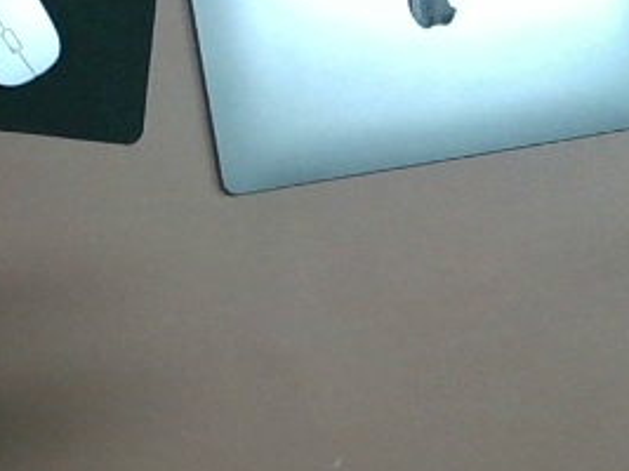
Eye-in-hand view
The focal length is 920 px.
The camera depth at the surface at (620, 443) is 682 millimetres.
The estimated distance from the surface at (620, 443) to the surface at (411, 222) is 219 millimetres.
In camera coordinates, the surface at (411, 222) has a depth of 632 millimetres.
From the viewpoint of this photo, the surface at (573, 356) is 665 millimetres away.
